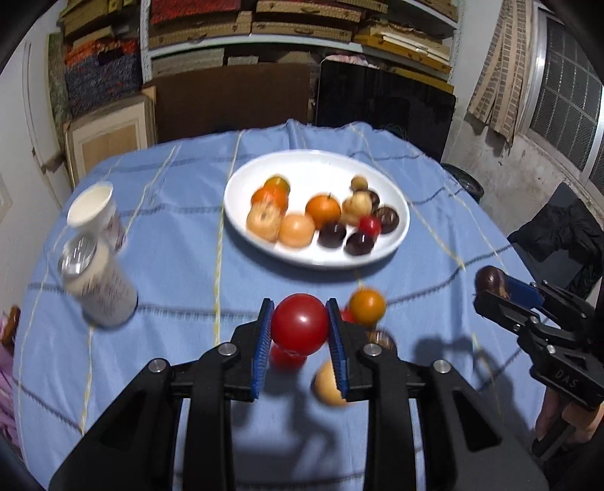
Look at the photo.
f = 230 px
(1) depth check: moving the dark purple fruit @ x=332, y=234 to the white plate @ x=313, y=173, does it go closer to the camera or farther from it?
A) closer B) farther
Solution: B
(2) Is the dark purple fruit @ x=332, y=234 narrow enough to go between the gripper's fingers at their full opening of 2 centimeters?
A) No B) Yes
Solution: A
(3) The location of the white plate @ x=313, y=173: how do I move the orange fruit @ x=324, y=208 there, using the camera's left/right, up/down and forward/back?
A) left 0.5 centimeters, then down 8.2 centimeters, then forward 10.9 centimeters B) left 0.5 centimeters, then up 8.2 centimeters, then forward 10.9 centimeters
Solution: B
